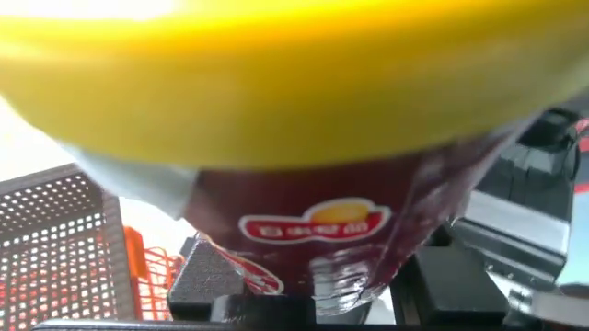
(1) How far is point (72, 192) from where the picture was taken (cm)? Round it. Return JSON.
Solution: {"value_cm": 36}
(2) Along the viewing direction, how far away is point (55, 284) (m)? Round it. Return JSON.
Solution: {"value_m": 0.36}
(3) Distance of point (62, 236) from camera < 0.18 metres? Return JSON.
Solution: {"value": false}
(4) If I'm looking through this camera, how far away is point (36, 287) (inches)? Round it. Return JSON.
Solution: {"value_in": 14}
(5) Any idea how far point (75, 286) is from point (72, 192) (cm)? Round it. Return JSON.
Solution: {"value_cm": 11}
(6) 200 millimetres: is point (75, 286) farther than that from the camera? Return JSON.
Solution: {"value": true}
